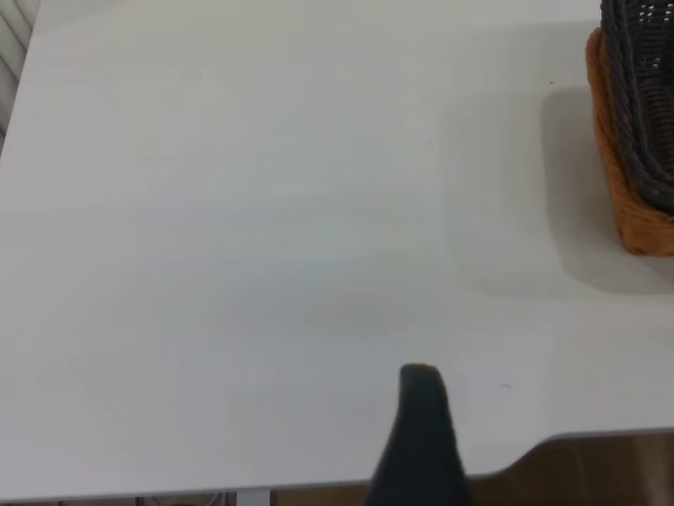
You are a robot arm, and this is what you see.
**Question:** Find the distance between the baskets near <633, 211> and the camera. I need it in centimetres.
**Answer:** About 44.6 centimetres from the camera.

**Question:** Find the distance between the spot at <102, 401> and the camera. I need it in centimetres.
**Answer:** About 48.9 centimetres from the camera.

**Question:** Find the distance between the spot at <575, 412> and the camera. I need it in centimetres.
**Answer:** About 47.6 centimetres from the camera.

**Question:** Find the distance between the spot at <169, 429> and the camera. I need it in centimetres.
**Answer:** About 47.8 centimetres from the camera.

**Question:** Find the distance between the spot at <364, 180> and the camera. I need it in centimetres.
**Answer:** About 57.4 centimetres from the camera.

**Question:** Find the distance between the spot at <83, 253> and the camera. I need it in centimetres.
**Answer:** About 54.7 centimetres from the camera.

